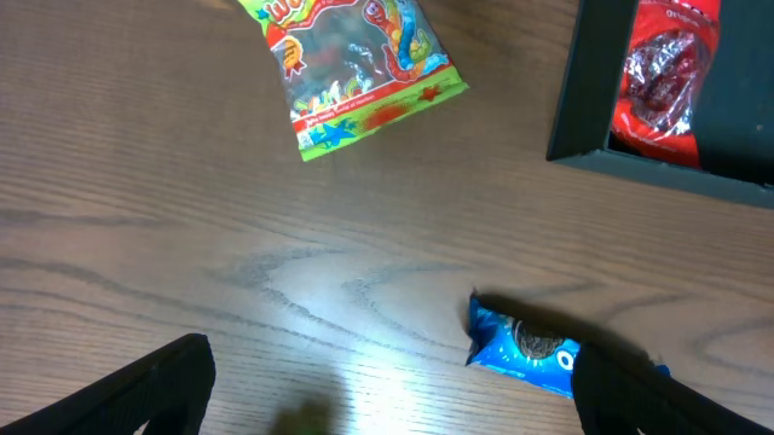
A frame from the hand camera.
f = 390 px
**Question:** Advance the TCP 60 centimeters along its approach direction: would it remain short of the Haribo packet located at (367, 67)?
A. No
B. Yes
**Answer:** A

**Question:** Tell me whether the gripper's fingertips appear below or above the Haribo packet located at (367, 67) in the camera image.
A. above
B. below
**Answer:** B

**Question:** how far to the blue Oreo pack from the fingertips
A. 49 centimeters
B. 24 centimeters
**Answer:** B

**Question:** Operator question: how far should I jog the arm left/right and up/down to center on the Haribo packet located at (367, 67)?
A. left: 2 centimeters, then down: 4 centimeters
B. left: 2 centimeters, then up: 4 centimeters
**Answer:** B

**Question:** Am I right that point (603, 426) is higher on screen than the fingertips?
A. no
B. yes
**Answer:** A

